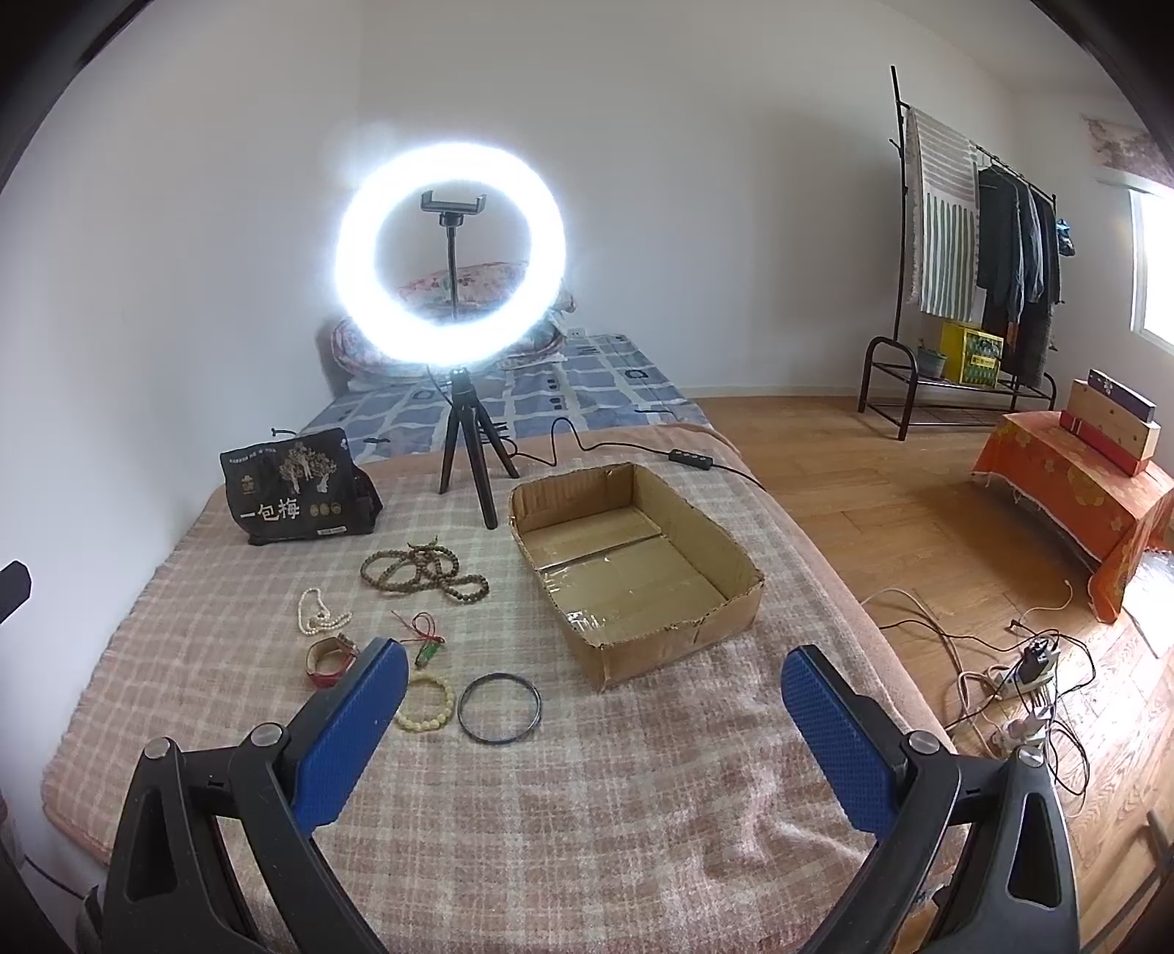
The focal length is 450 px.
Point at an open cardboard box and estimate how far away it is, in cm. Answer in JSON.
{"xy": [734, 610], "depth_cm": 34.8}
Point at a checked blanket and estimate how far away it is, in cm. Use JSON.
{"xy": [588, 808], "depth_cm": 26.2}
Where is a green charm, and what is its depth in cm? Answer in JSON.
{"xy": [423, 635], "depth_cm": 40.3}
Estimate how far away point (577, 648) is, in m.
0.345
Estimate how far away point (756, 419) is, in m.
1.717
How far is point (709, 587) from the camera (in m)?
0.434
